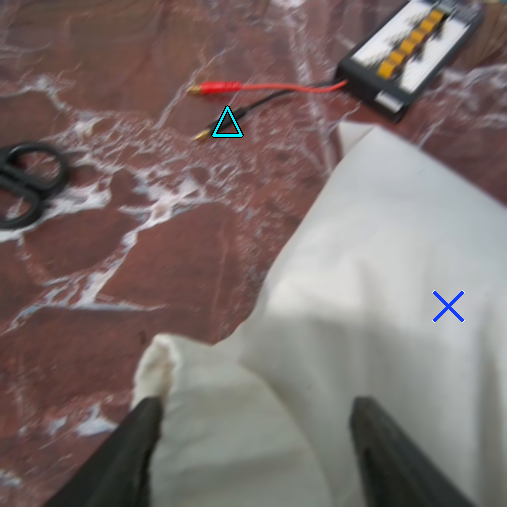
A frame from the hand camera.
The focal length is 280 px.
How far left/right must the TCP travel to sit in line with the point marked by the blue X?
6.8 cm to the right.
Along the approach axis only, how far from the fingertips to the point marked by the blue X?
Approx. 1.9 cm.
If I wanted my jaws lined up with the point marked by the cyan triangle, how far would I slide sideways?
2.5 cm to the left.
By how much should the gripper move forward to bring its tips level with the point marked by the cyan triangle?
Approx. 18.6 cm.
